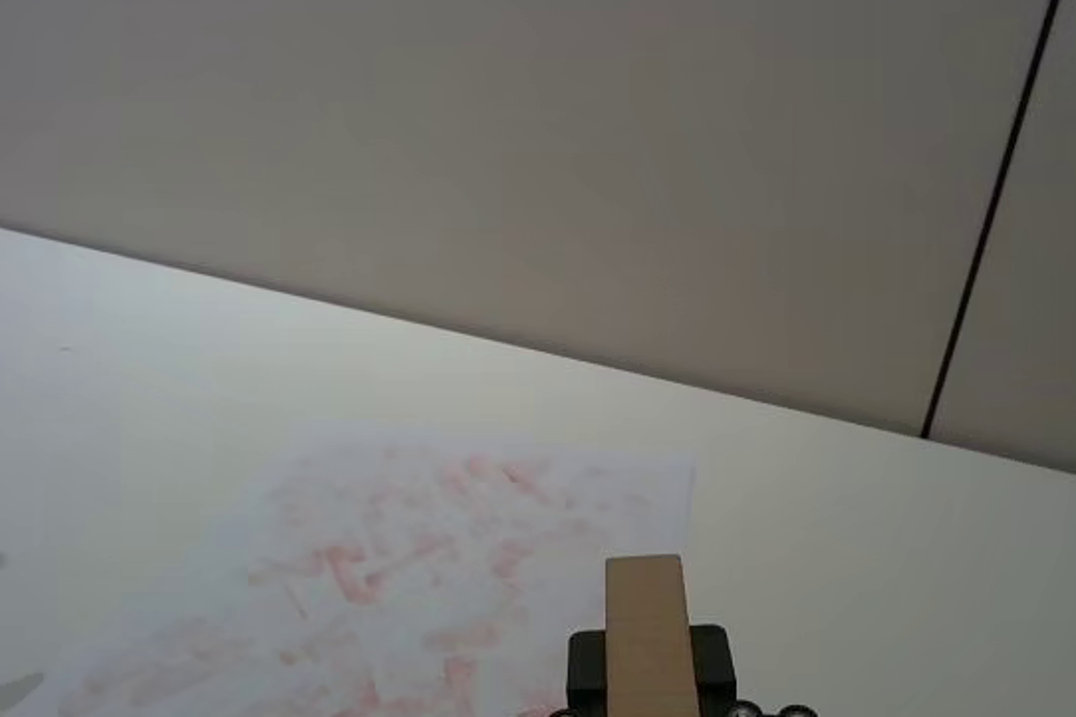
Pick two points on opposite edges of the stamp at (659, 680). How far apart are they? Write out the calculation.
Actual size: about 1.8 cm
Opposite edges: (605, 683), (696, 679)
Size in the image = sqrt((696 - 605)^2 + (683 - 679)^2) = 91 px
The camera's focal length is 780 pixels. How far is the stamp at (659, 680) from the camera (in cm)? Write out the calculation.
Depth = focal length * actual size / size in the image = 780 * 1.8 / 91 = 15.4 cm
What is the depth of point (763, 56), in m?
0.405
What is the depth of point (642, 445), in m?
0.429
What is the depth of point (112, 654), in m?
0.275
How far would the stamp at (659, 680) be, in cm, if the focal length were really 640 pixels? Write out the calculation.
Depth = focal length * actual size / size in the image = 640 * 1.8 / 91 = 12.7 cm
